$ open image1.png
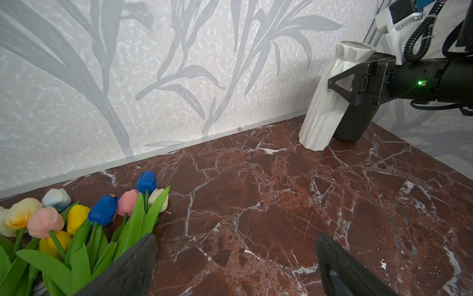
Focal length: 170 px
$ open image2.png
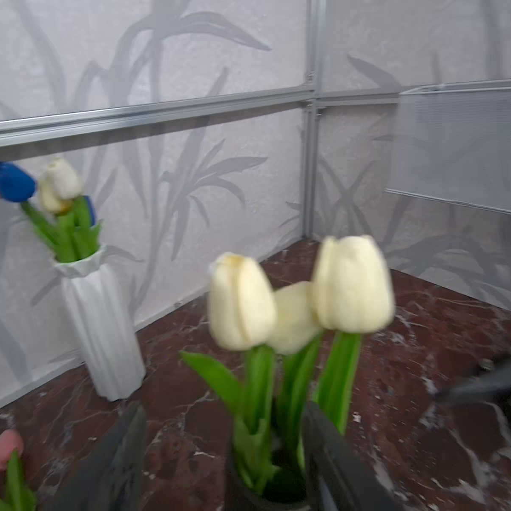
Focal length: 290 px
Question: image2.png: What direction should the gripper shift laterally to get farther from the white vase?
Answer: right

